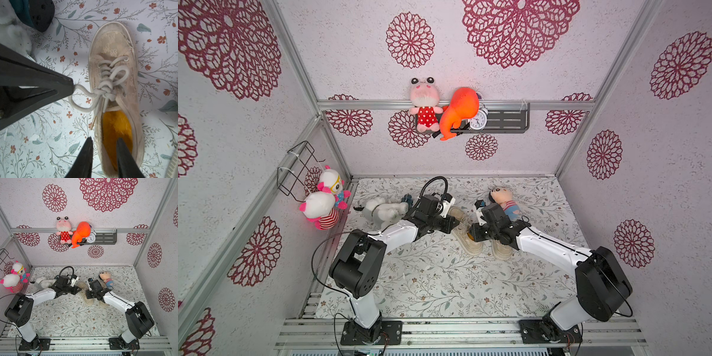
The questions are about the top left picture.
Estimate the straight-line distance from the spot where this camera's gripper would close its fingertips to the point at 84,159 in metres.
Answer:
0.032

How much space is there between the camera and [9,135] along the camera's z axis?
12.03 inches

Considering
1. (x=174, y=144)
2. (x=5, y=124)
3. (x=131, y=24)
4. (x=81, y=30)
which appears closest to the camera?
(x=5, y=124)

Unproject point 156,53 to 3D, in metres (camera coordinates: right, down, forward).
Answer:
(0.137, -0.067, 0.181)

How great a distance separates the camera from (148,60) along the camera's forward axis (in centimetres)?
18.5

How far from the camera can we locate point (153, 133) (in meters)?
0.163

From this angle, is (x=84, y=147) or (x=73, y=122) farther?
(x=73, y=122)

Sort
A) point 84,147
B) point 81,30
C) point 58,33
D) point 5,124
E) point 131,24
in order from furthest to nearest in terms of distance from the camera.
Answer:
point 58,33, point 81,30, point 131,24, point 5,124, point 84,147

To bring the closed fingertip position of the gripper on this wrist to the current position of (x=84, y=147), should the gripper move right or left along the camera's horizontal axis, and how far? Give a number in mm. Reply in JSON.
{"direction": "left", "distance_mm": 19}

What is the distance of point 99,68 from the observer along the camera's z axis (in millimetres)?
169

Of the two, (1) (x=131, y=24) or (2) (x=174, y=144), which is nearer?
(2) (x=174, y=144)

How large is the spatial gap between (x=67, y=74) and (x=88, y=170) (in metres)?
0.213

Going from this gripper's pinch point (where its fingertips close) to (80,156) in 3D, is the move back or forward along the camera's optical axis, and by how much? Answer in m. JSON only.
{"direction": "back", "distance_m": 0.021}

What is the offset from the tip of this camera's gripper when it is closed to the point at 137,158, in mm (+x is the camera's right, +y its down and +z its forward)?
(45, 32, 23)

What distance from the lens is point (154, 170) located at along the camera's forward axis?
0.155m

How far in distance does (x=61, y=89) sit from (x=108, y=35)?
133 mm

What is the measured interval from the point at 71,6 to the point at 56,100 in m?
0.299

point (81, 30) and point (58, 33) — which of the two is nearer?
point (81, 30)

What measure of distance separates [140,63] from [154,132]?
0.126 m

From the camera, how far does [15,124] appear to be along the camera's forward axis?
30.4cm

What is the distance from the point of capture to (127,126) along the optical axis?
0.416 ft

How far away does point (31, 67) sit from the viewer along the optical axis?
0.289 ft

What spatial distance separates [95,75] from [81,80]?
75 millimetres

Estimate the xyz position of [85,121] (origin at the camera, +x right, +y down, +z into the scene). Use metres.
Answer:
(-0.006, 0.066, 0.222)

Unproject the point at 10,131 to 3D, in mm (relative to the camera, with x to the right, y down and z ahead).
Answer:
(-207, 107, 307)

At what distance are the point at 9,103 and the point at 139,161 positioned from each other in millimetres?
155

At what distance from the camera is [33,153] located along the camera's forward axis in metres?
0.263
